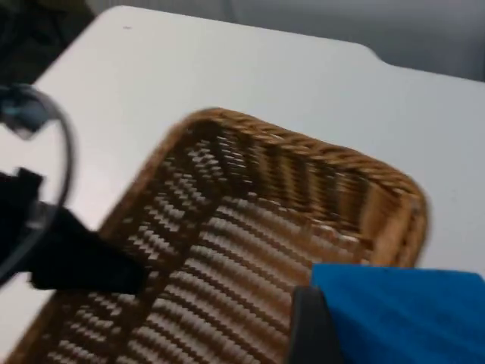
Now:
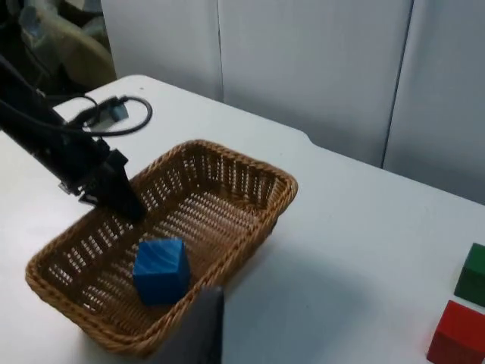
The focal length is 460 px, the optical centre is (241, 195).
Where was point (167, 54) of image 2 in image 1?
out of view
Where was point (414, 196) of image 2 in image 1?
out of view
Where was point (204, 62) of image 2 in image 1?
out of view
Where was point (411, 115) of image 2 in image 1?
out of view
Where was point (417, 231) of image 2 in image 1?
out of view
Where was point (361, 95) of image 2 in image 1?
out of view
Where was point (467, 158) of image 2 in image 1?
out of view
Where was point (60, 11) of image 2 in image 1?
out of view
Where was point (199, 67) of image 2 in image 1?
out of view
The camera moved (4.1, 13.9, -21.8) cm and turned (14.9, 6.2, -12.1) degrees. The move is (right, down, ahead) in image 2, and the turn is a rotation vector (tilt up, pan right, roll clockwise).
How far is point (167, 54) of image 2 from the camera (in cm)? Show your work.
Match in image 1: out of view, so can't triangulate
Depth by eye ~ 113.2 cm
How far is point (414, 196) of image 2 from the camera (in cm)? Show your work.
Match in image 1: out of view, so can't triangulate
Depth by eye ~ 73.7 cm
